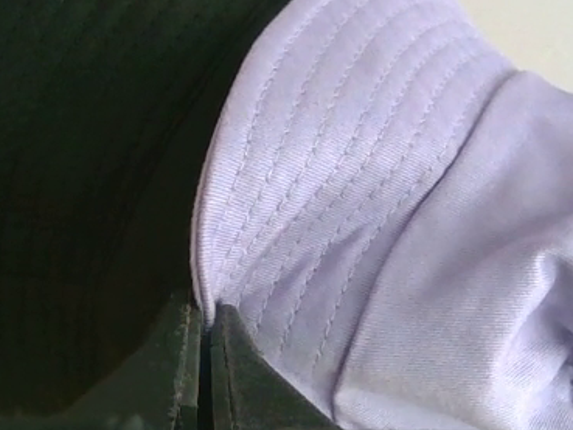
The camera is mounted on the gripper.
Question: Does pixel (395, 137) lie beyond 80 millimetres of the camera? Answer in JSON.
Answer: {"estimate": true}

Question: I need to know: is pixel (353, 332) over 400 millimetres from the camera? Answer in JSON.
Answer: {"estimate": false}

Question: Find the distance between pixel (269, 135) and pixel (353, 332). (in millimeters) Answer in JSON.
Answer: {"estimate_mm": 49}

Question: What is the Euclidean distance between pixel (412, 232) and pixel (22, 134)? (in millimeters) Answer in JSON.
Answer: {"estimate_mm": 95}

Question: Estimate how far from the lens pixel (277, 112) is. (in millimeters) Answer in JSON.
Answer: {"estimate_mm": 151}

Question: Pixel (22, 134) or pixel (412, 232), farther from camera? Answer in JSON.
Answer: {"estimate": "pixel (412, 232)"}

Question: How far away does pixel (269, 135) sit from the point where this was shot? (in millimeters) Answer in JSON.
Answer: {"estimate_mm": 148}

